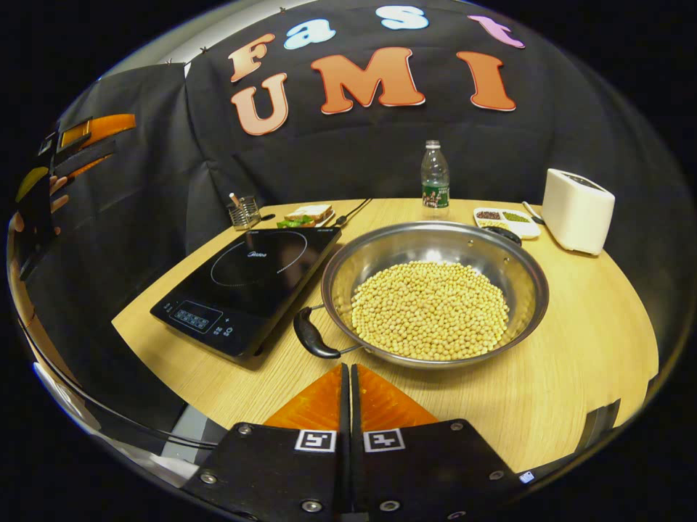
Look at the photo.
Now find how far the surface at 226,249 is from the pot at 434,293.
(A) 84.0 cm
(B) 162.9 cm
(C) 43.3 cm
C
If you measured from the camera, how much farther would the surface at 234,127 be than the surface at 427,212?
(A) 25.8 cm
(B) 40.5 cm
A
Which would the camera see as farther away: the surface at 226,249 or the surface at 300,161?
(A) the surface at 300,161
(B) the surface at 226,249
A
If you measured straight from the surface at 296,383 to the surface at 378,435 with a ruler, what would you get?
(A) 10.5 cm
(B) 19.4 cm
B
